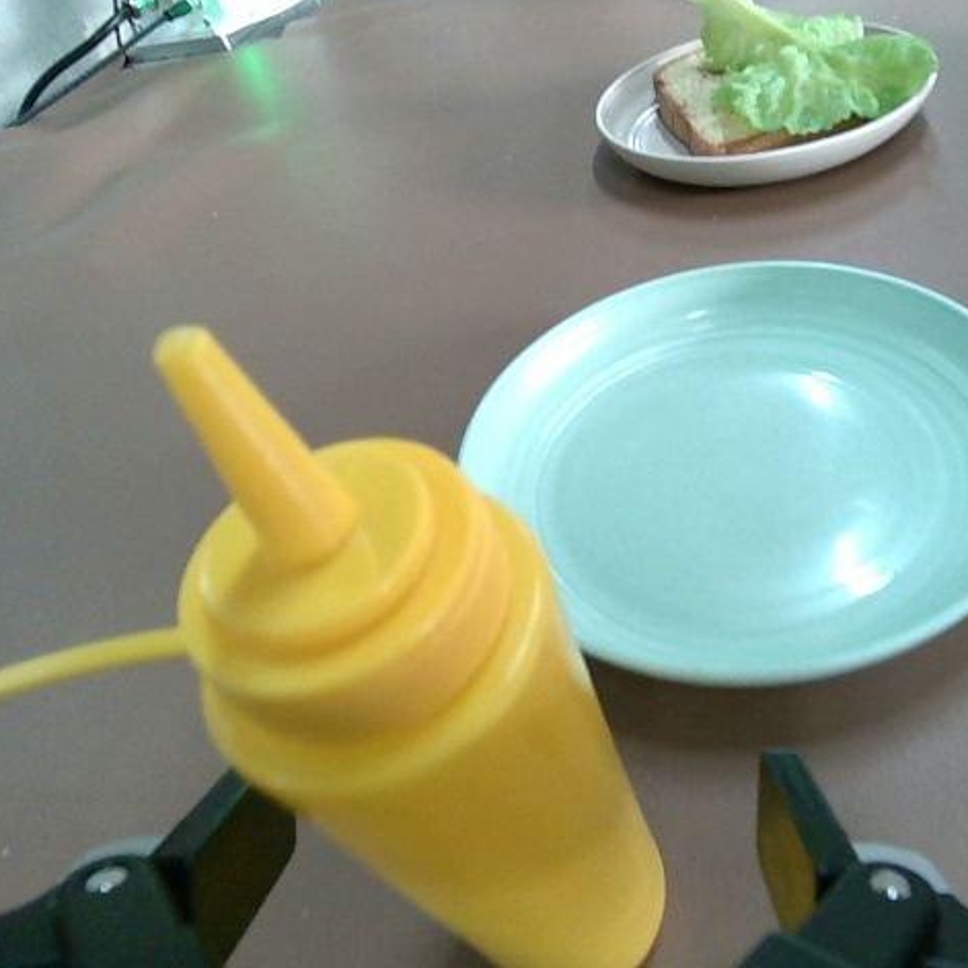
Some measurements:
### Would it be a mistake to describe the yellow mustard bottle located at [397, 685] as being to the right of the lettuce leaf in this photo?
Yes

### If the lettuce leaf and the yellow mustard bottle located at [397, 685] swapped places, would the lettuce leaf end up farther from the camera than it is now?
No

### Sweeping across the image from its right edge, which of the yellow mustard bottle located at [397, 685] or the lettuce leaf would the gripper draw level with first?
The lettuce leaf

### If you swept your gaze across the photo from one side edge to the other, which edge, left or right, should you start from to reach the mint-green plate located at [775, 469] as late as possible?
Left

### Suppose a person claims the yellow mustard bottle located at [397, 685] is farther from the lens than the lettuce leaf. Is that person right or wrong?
Wrong

